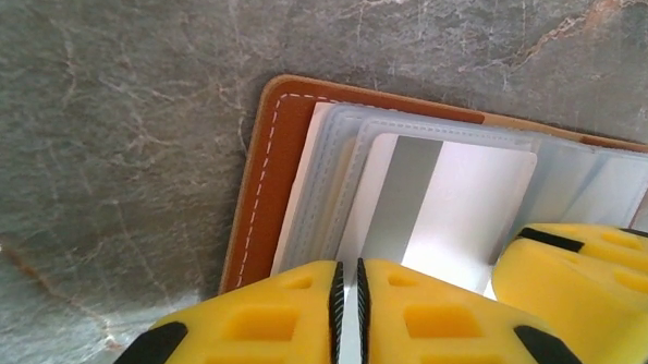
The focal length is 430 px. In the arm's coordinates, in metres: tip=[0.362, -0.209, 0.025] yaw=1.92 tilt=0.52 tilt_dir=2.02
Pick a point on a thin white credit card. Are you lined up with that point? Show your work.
Thin white credit card: at (457, 195)
Going straight down, the gripper lands at: (322, 244)
Gap right in the image ~ 0.035 m
Gap up in the image ~ 0.008 m
Image right, in the arm's axes = (cos(yaw), sin(yaw)) = (cos(1.92), sin(1.92)) = (-0.342, 0.940)
Image up, in the arm's axes = (-sin(yaw), cos(yaw)) = (-0.940, -0.342)
Move = gap right * image right + gap up * image up = 0.035 * (-0.342, 0.940) + 0.008 * (-0.940, -0.342) = (-0.019, 0.030) m
Goal = tip + move = (0.362, -0.209) + (-0.019, 0.030) = (0.343, -0.179) m
Distance to move = sqrt((-0.019)**2 + 0.030**2) = 0.036 m
Lined up (within 0.02 m)? 0.036 >= 0.02, so no
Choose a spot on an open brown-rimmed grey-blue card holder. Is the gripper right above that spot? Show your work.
Open brown-rimmed grey-blue card holder: at (261, 184)
Going straight down, the gripper lands at: (322, 244)
Gap right in the image ~ -0.014 m
Gap up in the image ~ 0.023 m
Image right, in the arm's axes = (cos(yaw), sin(yaw)) = (cos(1.92), sin(1.92)) = (-0.342, 0.940)
Image up, in the arm's axes = (-sin(yaw), cos(yaw)) = (-0.940, -0.342)
Move = gap right * image right + gap up * image up = -0.014 * (-0.342, 0.940) + 0.023 * (-0.940, -0.342) = (-0.017, -0.021) m
Goal = tip + move = (0.362, -0.209) + (-0.017, -0.021) = (0.345, -0.230) m
Distance to move = sqrt((-0.017)**2 + (-0.021)**2) = 0.027 m
Lined up (within 0.02 m)? 0.027 >= 0.02, so no
